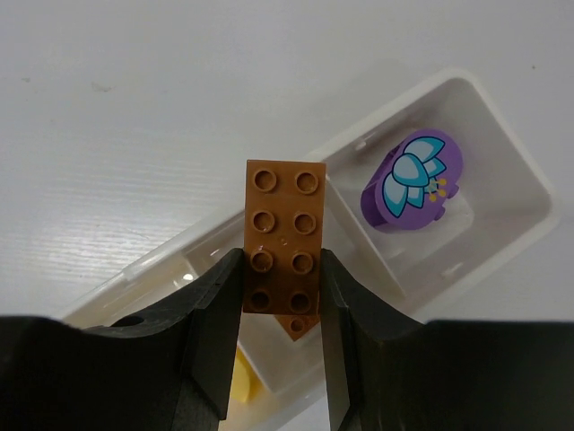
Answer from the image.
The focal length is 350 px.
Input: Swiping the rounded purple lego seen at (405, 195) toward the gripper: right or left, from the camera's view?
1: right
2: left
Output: 2: left
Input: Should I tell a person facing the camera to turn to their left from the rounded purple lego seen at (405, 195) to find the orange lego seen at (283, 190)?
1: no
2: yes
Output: 1: no
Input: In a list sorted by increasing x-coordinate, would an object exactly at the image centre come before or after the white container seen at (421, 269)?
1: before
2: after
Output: 1: before
